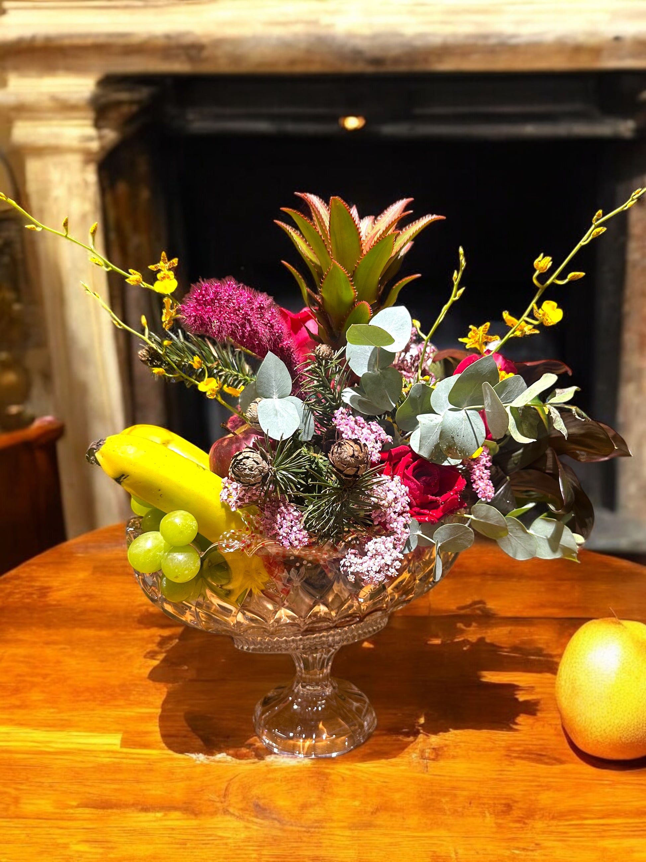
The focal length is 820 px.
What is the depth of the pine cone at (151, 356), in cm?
63.1
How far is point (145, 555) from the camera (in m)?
0.60
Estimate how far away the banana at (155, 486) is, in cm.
60.5
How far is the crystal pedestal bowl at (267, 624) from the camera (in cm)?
64.0
